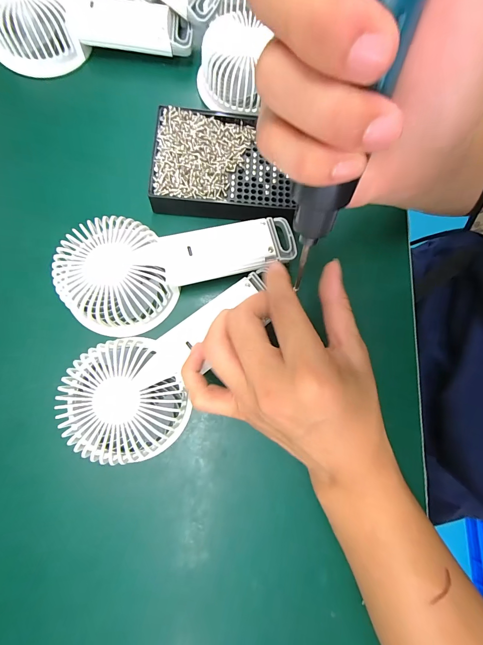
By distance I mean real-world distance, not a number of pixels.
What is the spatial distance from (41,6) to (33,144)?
10.8 centimetres

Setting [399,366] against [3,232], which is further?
[3,232]

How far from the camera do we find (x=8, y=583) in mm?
199

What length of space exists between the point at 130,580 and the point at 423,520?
202 millimetres

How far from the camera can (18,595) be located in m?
0.198

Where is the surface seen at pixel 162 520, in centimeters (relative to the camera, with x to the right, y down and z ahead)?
(-5.8, 14.6, 21.3)

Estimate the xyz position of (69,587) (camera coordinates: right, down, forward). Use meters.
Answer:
(-0.120, 0.183, 0.200)

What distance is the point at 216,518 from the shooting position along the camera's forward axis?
0.685ft

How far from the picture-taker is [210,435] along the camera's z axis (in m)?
0.223

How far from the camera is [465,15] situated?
0.289 feet

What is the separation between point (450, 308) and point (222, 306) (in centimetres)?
25.5

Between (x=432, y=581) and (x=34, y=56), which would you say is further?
(x=34, y=56)

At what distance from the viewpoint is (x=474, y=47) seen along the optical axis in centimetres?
9.2

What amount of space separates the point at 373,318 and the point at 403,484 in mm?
125

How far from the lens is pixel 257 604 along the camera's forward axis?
0.205 m

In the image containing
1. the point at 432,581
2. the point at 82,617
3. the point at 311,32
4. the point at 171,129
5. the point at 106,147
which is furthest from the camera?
the point at 106,147

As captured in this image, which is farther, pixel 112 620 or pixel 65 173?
pixel 65 173

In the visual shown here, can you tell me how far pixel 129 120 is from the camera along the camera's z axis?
28.2cm

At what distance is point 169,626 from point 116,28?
47.3 cm

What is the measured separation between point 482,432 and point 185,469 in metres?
0.245

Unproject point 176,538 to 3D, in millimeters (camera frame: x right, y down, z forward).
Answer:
(-47, 155, 208)

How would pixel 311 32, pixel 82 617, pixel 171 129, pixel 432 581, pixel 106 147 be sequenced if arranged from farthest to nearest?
pixel 106 147 → pixel 171 129 → pixel 82 617 → pixel 432 581 → pixel 311 32

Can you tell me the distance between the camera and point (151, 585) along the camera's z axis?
202 millimetres
